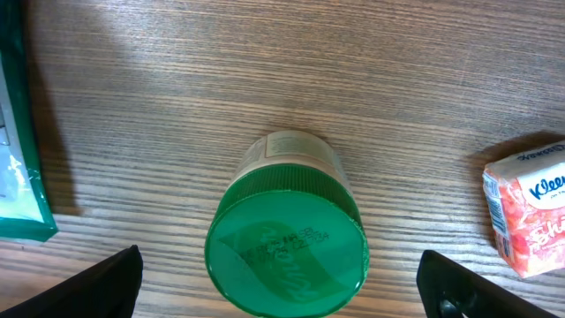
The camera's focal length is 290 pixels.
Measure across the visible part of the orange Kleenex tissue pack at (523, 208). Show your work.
True size ≈ 7.7 cm
Edge pixels: (523, 153), (523, 276)
Apparent size = 276 - 153 = 123 px
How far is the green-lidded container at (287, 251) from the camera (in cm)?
10.7
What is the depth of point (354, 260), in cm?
10.9
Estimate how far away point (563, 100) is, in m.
0.16
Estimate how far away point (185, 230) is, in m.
0.21
